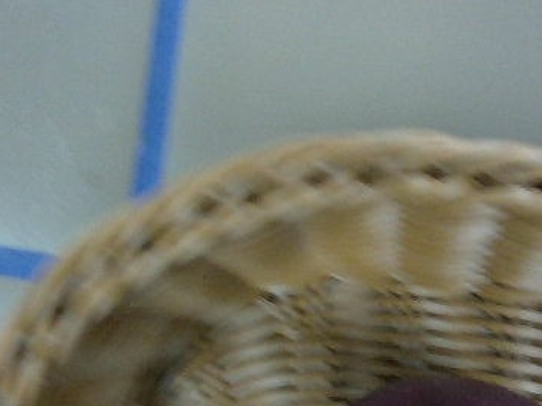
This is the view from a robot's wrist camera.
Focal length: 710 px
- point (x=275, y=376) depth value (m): 0.221
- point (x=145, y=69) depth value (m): 0.245
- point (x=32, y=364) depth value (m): 0.165
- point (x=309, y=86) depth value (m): 0.245
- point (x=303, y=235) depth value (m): 0.188
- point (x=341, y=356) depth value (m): 0.222
